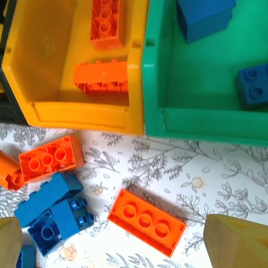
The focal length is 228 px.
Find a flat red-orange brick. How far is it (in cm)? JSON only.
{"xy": [147, 221], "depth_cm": 20.4}
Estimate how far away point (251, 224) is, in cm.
7.9
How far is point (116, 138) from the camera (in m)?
0.236
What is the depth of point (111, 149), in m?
0.235
